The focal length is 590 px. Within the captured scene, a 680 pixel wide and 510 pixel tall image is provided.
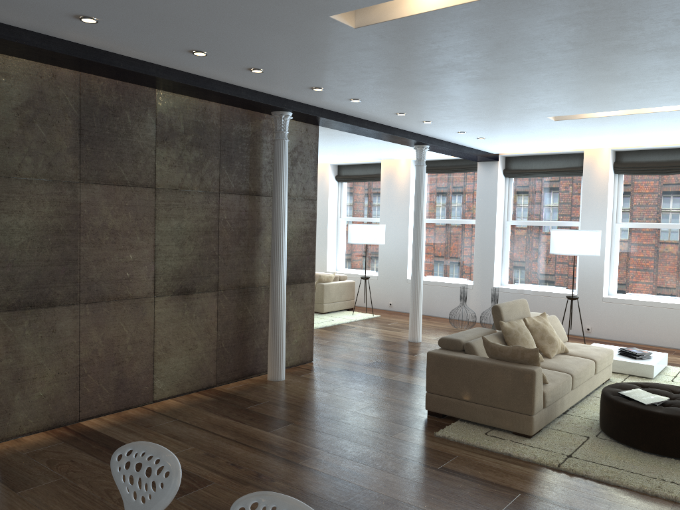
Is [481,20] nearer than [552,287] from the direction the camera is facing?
Yes

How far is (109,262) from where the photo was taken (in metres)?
5.08

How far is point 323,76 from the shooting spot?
5120mm

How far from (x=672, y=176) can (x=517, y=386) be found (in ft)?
19.7

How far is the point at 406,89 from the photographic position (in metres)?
5.51

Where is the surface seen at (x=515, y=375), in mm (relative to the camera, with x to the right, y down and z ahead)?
(1442, 989, 4834)

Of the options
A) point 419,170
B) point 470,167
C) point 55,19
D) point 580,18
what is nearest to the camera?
point 580,18

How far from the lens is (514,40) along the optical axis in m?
3.98

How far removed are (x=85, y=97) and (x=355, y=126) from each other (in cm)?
320

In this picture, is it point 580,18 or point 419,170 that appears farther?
point 419,170

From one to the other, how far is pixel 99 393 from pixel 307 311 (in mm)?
2735

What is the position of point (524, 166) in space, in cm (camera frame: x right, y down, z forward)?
(325, -156, 1034)

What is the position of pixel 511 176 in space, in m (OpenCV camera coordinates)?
(3.05, -1.39, 10.48)

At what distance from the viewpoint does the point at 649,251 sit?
30.2 feet

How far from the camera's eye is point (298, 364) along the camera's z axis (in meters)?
7.10

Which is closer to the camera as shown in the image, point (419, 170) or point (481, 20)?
point (481, 20)

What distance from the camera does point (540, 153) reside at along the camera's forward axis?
32.8 feet

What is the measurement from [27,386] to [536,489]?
12.6ft

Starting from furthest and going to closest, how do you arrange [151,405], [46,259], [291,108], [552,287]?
[552,287]
[291,108]
[151,405]
[46,259]

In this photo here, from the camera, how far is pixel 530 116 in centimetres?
669

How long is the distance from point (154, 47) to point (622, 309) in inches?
310

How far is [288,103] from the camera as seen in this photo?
6.10 meters

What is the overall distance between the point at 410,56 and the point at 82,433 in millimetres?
3904
